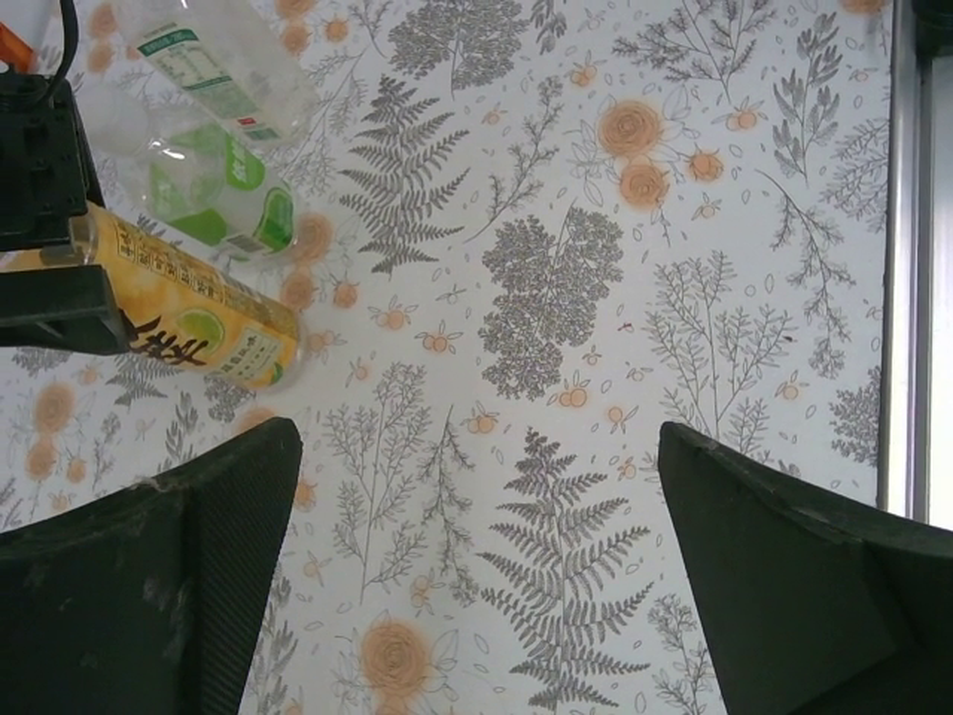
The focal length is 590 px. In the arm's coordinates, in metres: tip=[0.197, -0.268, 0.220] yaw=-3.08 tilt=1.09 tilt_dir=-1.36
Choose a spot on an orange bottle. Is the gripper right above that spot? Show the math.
Orange bottle: pixel (201, 316)
Going straight down, the gripper lands at: (577, 458)
Gap right in the picture: about -0.173 m
Gap up in the picture: about 0.069 m
Picture right, in the arm's axes = (cos(yaw), sin(yaw)) = (cos(-3.08), sin(-3.08)) = (-0.998, -0.062)
Picture up, in the arm's axes = (-sin(yaw), cos(yaw)) = (0.062, -0.998)
Move = gap right * picture right + gap up * picture up = -0.173 * (-0.998, -0.062) + 0.069 * (0.062, -0.998) = (0.177, -0.058) m
Goal = tip + move = (0.197, -0.268) + (0.177, -0.058) = (0.374, -0.326) m
Length of the move = sqrt(0.177^2 + (-0.058)^2) = 0.186 m
Lined up (within 0.02 m)? 0.186 >= 0.02, so no
